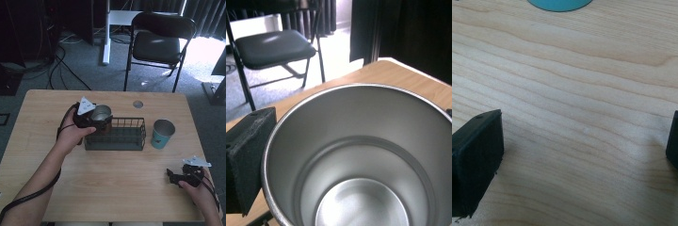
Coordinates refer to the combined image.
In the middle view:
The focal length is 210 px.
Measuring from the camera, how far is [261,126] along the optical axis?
0.263ft

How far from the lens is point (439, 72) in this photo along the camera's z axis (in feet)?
4.227

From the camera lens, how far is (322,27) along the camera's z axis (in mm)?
2275

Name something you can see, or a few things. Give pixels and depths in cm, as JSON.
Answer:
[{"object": "silver steel cup", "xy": [368, 155], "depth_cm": 11.2}]

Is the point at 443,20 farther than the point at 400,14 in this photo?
No

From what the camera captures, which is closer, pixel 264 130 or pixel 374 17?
pixel 264 130

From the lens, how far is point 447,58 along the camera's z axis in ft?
3.979

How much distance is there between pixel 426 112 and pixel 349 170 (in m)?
0.052

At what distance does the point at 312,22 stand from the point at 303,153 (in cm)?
228.0

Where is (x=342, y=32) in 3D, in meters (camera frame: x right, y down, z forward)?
(0.040, -0.974, 2.471)

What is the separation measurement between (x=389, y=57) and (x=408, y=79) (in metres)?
1.153

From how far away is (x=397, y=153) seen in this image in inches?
4.07

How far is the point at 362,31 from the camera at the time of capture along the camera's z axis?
1.381 meters

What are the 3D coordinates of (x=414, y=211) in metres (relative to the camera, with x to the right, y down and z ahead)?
(0.036, 0.046, 0.095)

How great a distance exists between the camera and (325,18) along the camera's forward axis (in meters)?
2.237

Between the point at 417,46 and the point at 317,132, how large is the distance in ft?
4.738

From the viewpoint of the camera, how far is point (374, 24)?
1.320 meters

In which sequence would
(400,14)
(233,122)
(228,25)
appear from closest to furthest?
(233,122)
(228,25)
(400,14)
